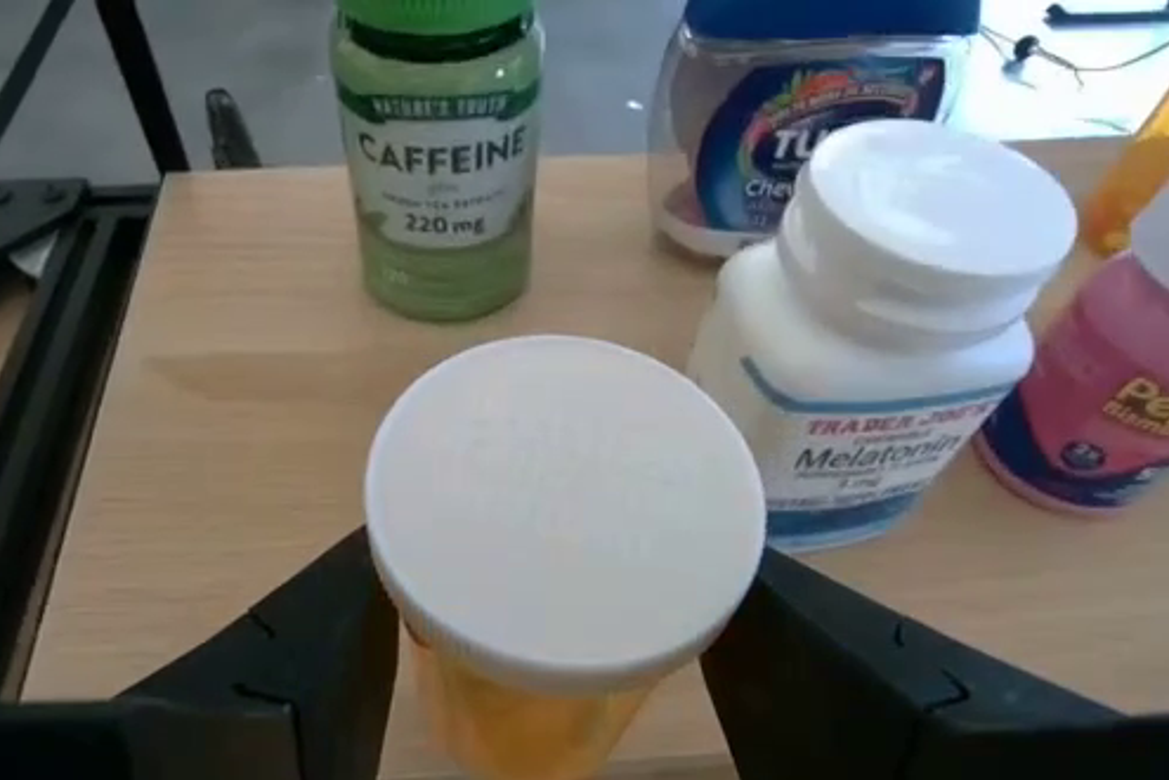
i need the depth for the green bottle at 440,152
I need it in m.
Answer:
0.164 metres or so.
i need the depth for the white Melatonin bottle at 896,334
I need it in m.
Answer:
0.113 metres or so.
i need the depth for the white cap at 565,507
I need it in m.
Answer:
0.083 metres or so.
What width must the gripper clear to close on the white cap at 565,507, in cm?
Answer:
Around 4.3 centimetres across.
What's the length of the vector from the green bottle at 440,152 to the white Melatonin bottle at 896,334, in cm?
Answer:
Around 9.8 centimetres.
